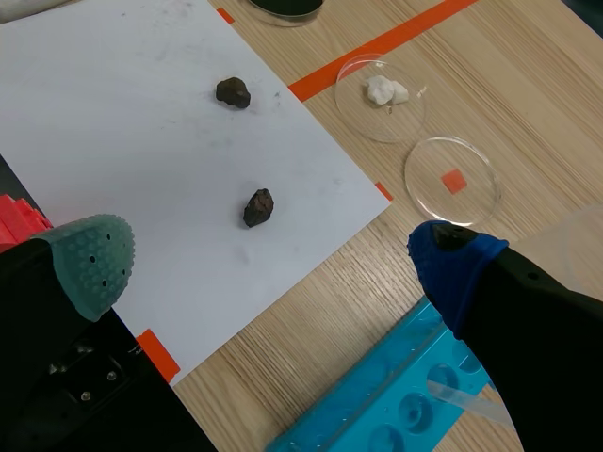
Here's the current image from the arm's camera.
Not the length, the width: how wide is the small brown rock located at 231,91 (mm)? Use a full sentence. The small brown rock located at 231,91 is roughly 28 mm across.
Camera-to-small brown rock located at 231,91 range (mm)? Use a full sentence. Along the camera's viewing axis, the small brown rock located at 231,91 is 292 mm out.
